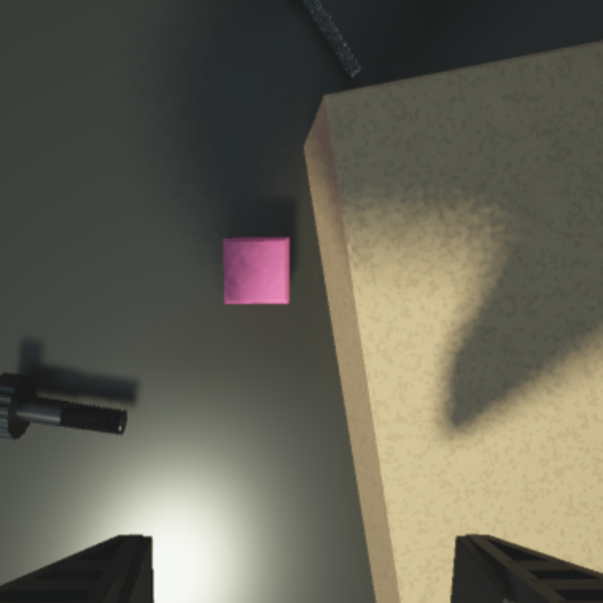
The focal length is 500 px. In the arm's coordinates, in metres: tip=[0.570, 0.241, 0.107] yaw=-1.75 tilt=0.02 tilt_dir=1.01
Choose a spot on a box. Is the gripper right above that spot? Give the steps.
Box: at (551, 326)
Spot straight below the gripper: (280, 434)
Gap right in the picture ≈ 0.056 m
Gap up in the picture ≈ 0.040 m
Picture right, in the arm's axes = (cos(yaw), sin(yaw)) = (cos(-1.75), sin(-1.75)) = (-0.178, -0.984)
Picture up, in the arm's axes = (-sin(yaw), cos(yaw)) = (0.984, -0.178)
Move = gap right × picture right + gap up × picture up = 0.056 × (-0.178, -0.984) + 0.040 × (0.984, -0.178) = (0.029, -0.062) m
Target = tip + move = (0.570, 0.241) + (0.029, -0.062) = (0.599, 0.179) m
Distance to move = √(0.029² + (-0.062)²) = 0.068 m
Lined up (within 0.02 m)? 0.068 ≥ 0.02, so no
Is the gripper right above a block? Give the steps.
Block: at (256, 271)
Spot straight below the gripper: (280, 434)
Gap right in the picture ≈ -0.007 m
Gap up in the picture ≈ 0.052 m
Picture right, in the arm's axes = (cos(yaw), sin(yaw)) = (cos(-1.75), sin(-1.75)) = (-0.178, -0.984)
Picture up, in the arm's axes = (-sin(yaw), cos(yaw)) = (0.984, -0.178)
Move = gap right × picture right + gap up × picture up = -0.007 × (-0.178, -0.984) + 0.052 × (0.984, -0.178) = (0.052, -0.002) m
Target = tip + move = (0.570, 0.241) + (0.052, -0.002) = (0.622, 0.239) m
Distance to move = √(0.052² + (-0.002)²) = 0.052 m
Lined up (within 0.02 m)? 0.052 ≥ 0.02, so no
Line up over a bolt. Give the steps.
Bolt: at (21, 408)
Spot straight below the gripper: (280, 434)
Gap right in the picture ≈ -0.075 m
Gap up in the picture ≈ 0.012 m
Picture right, in the arm's axes = (cos(yaw), sin(yaw)) = (cos(-1.75), sin(-1.75)) = (-0.178, -0.984)
Picture up, in the arm's axes = (-sin(yaw), cos(yaw)) = (0.984, -0.178)
Move = gap right × picture right + gap up × picture up = -0.075 × (-0.178, -0.984) + 0.012 × (0.984, -0.178) = (0.025, 0.072) m
Target = tip + move = (0.570, 0.241) + (0.025, 0.072) = (0.595, 0.313) m
Distance to move = √(0.025² + 0.072²) = 0.076 m
Lined up to begin with (within 0.02 m)? 0.076 ≥ 0.02, so no
